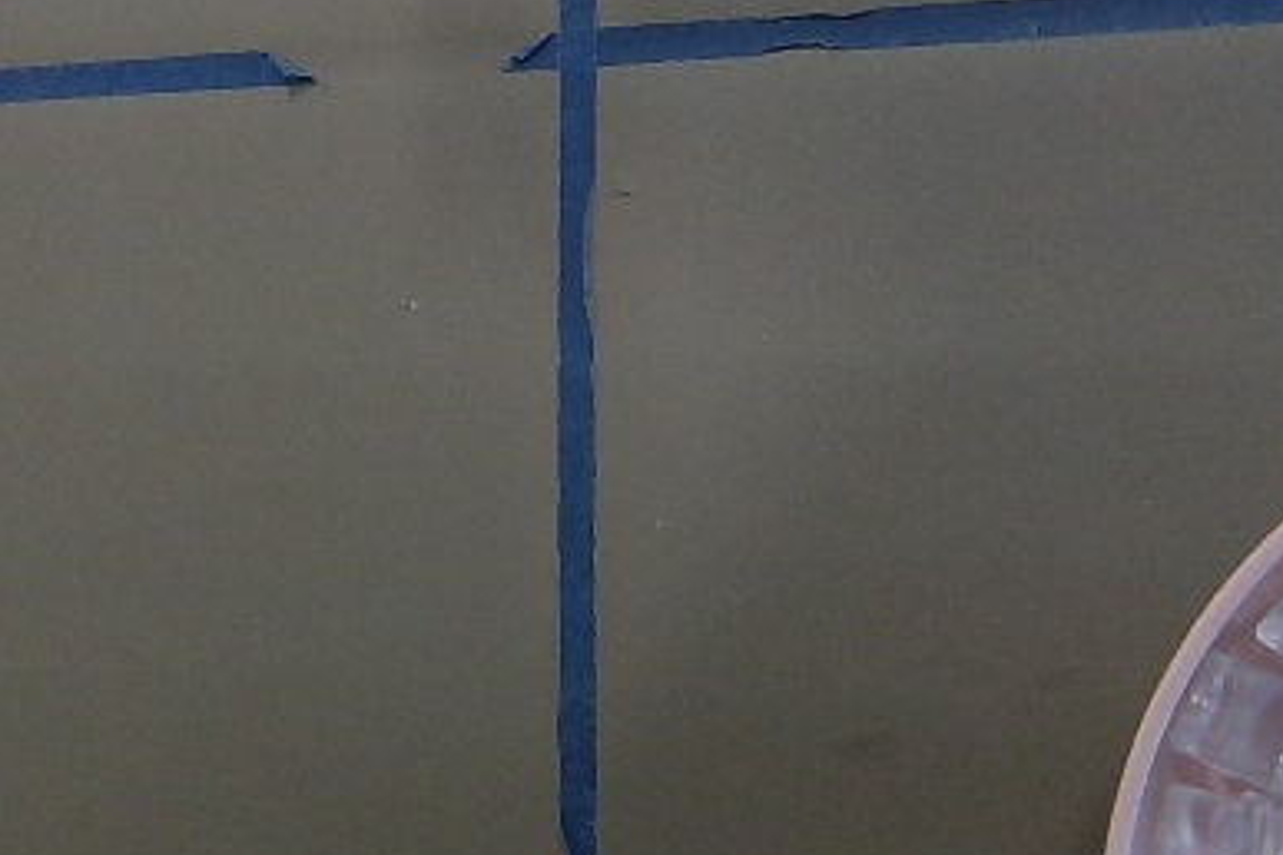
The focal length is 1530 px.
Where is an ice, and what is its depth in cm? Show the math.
Position in the image: (1238, 717)
Endpoints: (1216, 771), (1257, 670)
Span in the image = √((1257 − 1216)² + (771 − 670)²) = 109 px
Real span ≈ 2.1 cm
Depth = focal length × real span / span in the image = 1530 × 2.1 / 109 = 29.5 cm
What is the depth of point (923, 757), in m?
0.36
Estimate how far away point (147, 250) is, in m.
0.42
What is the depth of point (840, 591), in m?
0.37
